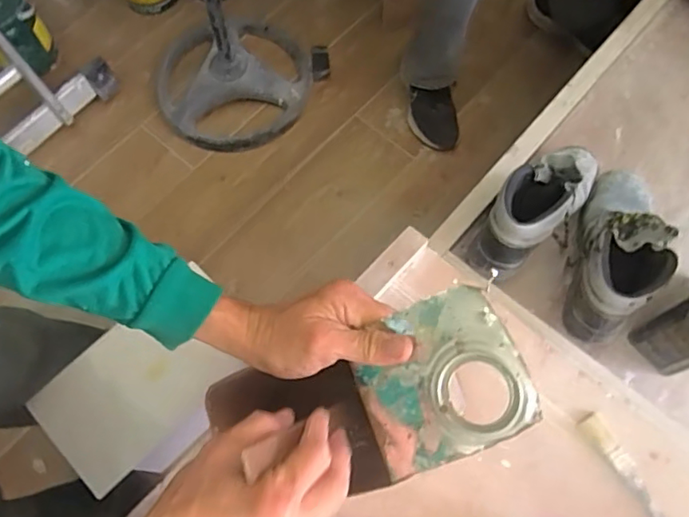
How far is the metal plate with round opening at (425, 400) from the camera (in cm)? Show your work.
Edges: (367, 417), (519, 353)
Real span parallel to the image plane ≈ 10.7 cm
Apparent span = √((519 − 367)² + (417 − 353)²) = 165 px
Focal length ≈ 570 px
Depth = focal length × real span / apparent span = 570 × 10.7 / 165 = 37.0 cm
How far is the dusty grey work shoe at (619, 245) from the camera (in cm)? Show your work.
Edges: (630, 172), (587, 342)
Real span parallel to the image plane ≈ 27.0 cm
Apparent span = √((630 − 587)² + (342 − 172)²) = 175 px
Depth = focal length × real span / apparent span = 570 × 27.0 / 175 = 87.9 cm
